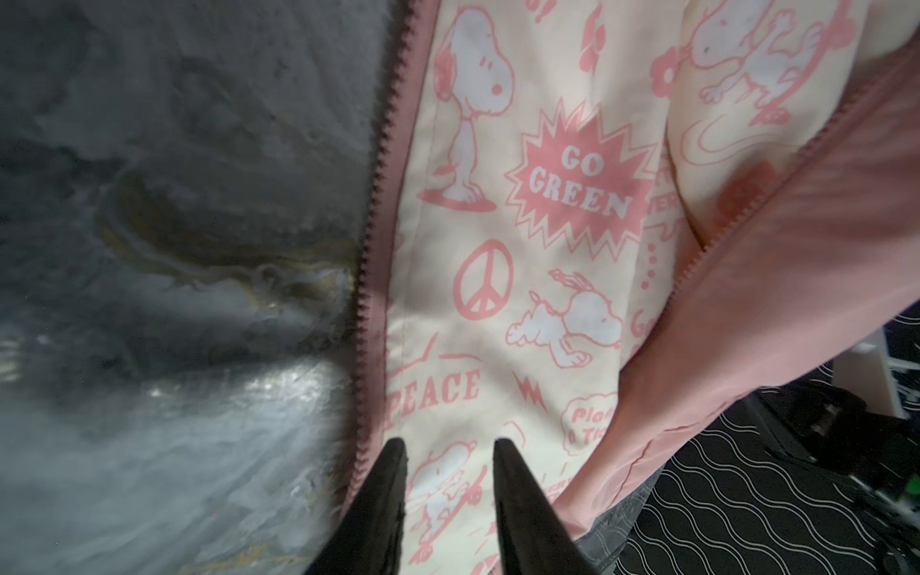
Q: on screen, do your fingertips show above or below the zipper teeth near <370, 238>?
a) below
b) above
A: a
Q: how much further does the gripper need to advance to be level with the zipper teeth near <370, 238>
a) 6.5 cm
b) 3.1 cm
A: b
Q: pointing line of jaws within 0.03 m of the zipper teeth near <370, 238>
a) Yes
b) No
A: b
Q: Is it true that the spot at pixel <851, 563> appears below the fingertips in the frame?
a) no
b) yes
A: b
